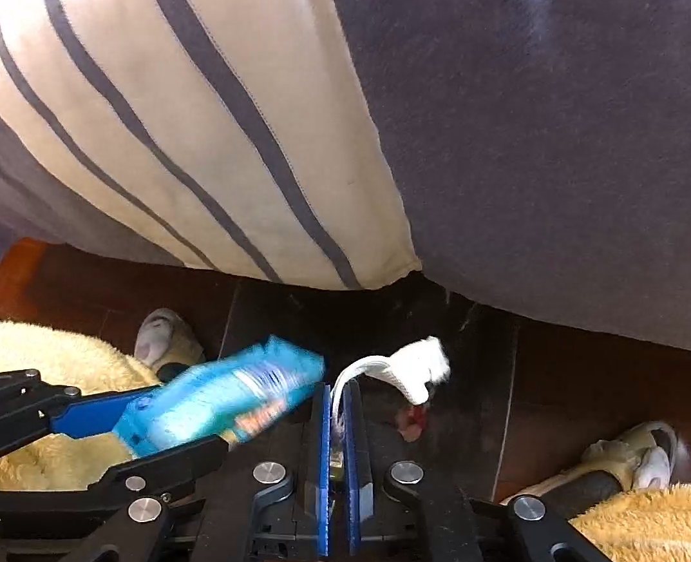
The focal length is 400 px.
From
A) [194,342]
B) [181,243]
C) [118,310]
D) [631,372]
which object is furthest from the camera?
[118,310]

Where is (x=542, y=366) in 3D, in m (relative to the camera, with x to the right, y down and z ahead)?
(0.219, 0.092, 0.393)

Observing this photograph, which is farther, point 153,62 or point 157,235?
point 157,235

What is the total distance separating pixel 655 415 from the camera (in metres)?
0.339

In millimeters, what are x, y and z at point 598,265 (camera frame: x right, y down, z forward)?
(104, -7, 139)

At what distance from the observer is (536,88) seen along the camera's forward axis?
0.081m

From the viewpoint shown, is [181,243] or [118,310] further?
[118,310]

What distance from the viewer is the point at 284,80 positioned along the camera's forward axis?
102 millimetres

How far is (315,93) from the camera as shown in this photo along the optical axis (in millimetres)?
105

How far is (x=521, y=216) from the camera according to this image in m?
0.130

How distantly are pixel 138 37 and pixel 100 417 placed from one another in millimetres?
150

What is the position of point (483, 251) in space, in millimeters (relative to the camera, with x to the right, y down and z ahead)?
(59, -13, 163)

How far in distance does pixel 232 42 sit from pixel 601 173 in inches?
4.37

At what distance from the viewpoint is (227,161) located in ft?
0.479

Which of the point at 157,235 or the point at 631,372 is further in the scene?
the point at 631,372

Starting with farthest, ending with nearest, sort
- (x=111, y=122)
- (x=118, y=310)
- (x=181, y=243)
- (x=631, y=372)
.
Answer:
(x=118, y=310)
(x=631, y=372)
(x=181, y=243)
(x=111, y=122)

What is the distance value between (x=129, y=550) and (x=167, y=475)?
0.245 feet

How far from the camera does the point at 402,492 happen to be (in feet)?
0.228

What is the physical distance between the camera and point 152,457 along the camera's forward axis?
11.6 centimetres

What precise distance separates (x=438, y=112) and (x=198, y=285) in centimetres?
52.0

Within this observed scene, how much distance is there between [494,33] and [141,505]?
12.3 centimetres

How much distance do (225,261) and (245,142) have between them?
129mm

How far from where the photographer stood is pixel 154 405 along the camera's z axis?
14.8 centimetres
